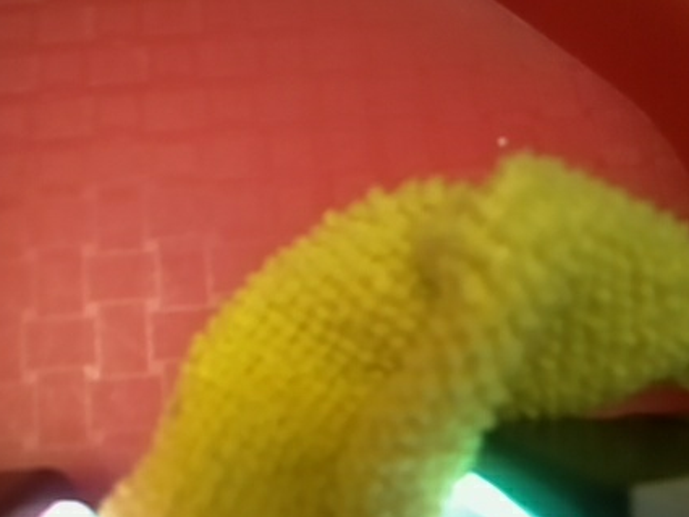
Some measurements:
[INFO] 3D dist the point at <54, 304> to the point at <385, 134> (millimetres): 57
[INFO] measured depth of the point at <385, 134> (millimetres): 87
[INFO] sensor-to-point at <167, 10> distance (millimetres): 86
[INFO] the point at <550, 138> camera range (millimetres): 92
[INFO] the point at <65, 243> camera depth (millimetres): 75
